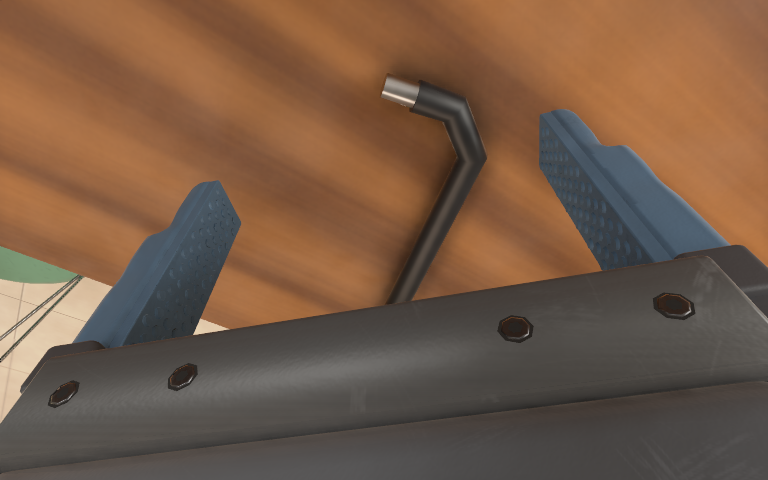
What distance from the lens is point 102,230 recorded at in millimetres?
196

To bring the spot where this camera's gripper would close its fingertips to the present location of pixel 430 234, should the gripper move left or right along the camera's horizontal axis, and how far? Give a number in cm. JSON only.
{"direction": "right", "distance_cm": 2.2}

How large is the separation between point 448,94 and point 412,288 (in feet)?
0.30

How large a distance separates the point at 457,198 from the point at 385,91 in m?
0.05

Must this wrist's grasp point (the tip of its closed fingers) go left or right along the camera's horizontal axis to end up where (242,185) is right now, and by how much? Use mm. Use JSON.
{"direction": "left", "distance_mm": 58}

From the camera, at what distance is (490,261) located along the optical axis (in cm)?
21.0

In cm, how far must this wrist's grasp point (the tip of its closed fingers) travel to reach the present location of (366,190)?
3.4

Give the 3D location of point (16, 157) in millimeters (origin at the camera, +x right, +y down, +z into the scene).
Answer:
(-149, -34, 173)

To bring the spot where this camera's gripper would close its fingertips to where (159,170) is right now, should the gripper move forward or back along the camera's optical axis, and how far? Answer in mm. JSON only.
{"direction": "forward", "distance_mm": 27}

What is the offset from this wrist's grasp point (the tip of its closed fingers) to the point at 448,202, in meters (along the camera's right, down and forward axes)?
(0.029, 0.008, 0.024)

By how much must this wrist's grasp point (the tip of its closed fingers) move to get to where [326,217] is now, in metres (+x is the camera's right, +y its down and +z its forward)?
(-0.024, 0.014, 0.042)

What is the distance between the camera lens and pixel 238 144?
171 mm

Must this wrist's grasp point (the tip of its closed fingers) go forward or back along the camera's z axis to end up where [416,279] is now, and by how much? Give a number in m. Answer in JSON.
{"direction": "forward", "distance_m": 0.050}

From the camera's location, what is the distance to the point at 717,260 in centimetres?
7.5

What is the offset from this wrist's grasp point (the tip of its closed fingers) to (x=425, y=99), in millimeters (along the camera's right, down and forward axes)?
(17, -25, -3)

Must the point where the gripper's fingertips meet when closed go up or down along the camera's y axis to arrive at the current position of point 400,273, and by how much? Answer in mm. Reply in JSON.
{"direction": "down", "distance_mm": 40}

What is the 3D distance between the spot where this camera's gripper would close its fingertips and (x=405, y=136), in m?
0.03

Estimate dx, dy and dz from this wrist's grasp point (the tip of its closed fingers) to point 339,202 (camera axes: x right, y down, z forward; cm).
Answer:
(-1.7, 0.7, 3.7)

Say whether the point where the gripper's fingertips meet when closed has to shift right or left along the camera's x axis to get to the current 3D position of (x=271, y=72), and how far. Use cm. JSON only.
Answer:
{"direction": "left", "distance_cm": 3.8}
